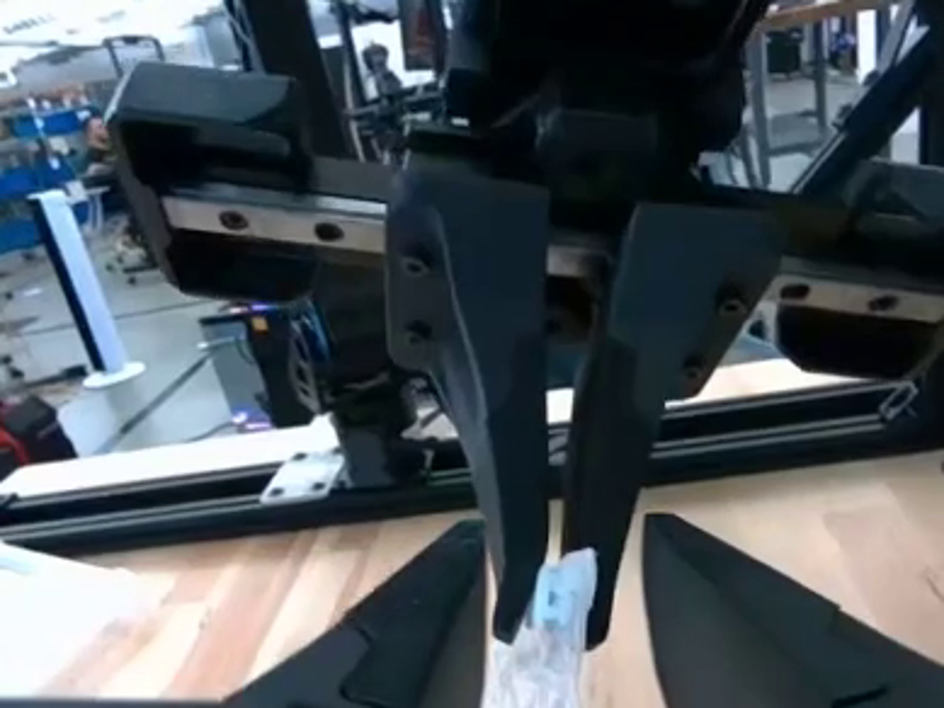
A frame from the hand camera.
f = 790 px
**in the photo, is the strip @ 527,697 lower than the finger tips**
yes

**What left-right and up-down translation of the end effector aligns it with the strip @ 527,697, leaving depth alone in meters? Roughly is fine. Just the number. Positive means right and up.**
(+0.00, -0.03)

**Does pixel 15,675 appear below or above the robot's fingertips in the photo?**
below

